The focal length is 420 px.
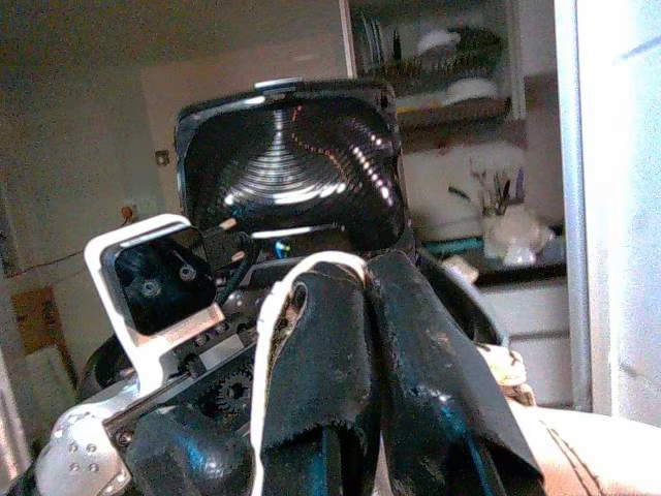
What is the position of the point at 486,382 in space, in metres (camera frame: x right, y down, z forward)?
(0.023, 0.020, 0.060)

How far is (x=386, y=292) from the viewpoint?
0.249ft

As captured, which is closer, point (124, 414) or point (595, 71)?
point (124, 414)

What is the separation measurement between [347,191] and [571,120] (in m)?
0.439

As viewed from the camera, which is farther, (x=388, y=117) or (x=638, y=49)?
(x=388, y=117)

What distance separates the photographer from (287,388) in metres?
0.059

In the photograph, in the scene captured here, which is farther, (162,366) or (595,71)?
(595,71)

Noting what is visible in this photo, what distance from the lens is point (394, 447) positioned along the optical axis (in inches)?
2.37

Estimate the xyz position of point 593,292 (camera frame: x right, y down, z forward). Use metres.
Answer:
(0.264, 0.049, 0.419)

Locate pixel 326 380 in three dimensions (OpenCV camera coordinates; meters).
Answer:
(-0.001, 0.019, 0.058)

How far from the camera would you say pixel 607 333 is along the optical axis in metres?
0.411

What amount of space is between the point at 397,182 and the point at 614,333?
19.64 inches

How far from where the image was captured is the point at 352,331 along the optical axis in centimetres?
6.5

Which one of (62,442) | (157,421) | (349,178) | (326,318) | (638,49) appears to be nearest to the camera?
(326,318)

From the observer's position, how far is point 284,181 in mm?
818

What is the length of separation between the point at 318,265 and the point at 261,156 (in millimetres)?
779

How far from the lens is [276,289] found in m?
0.086

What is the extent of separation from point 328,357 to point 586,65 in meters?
0.458

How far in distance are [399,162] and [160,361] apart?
75.1 centimetres

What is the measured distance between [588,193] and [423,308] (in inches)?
16.66

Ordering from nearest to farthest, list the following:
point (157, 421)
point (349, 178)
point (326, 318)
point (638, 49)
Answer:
point (326, 318)
point (157, 421)
point (638, 49)
point (349, 178)

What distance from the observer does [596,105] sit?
0.395m

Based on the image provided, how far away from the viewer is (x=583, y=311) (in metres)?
0.431
